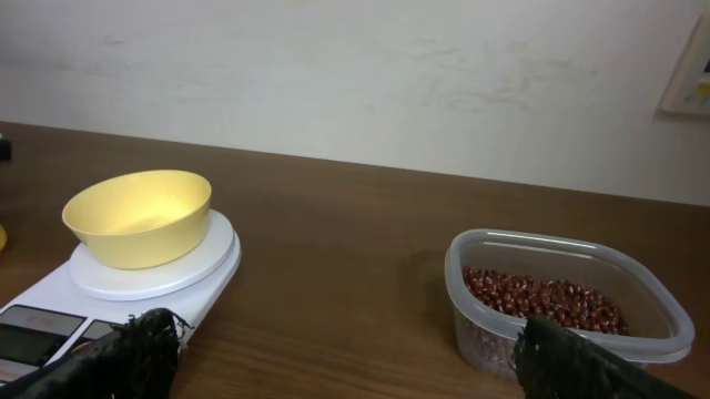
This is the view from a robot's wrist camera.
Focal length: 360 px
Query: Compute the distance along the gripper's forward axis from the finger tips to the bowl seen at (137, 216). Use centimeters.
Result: 25.6 centimeters
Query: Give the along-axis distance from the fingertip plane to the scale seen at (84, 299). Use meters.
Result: 0.160 meters
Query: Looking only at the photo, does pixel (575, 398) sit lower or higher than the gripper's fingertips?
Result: lower
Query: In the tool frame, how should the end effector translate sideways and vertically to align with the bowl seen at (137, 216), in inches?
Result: 8.8 inches to the left / 3.9 inches down
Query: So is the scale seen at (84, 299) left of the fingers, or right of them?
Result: left
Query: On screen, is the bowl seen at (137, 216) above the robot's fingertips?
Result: yes
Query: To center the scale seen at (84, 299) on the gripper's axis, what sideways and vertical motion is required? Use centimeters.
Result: 22.2 centimeters to the left / 12.7 centimeters down
